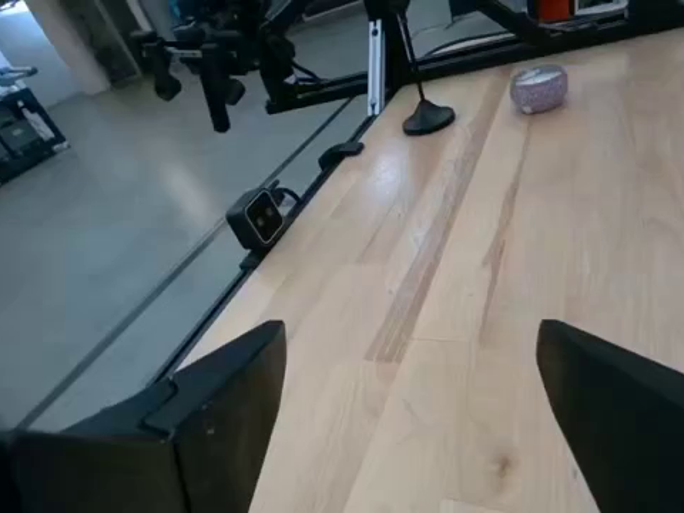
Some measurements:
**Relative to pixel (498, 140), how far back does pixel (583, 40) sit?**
Depth difference is 0.13 meters.

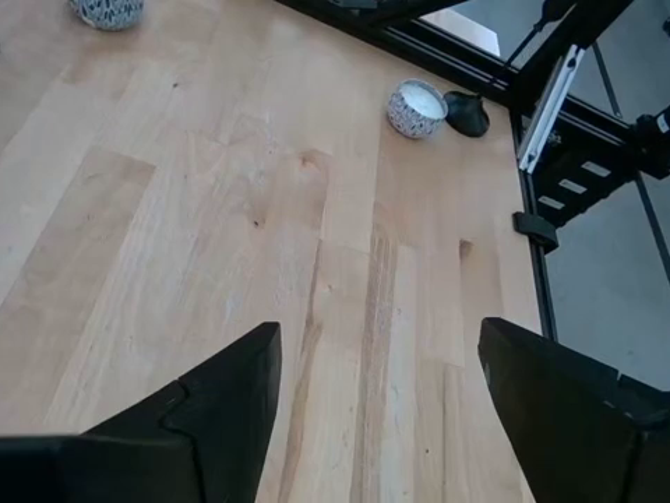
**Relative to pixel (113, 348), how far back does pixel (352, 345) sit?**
Depth difference is 0.06 meters.

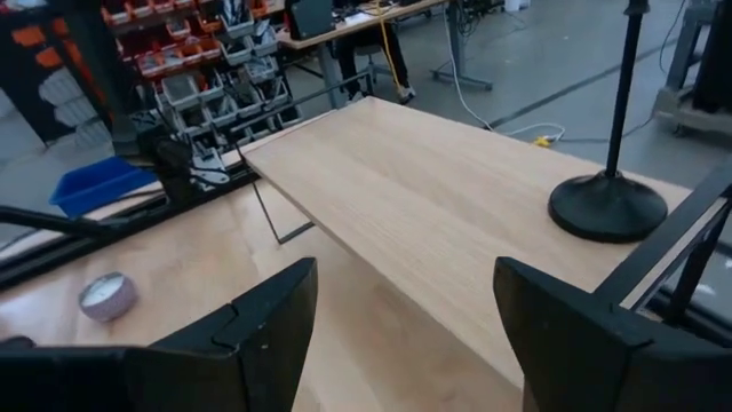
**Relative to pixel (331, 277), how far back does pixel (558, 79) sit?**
Depth difference is 2.37 meters.

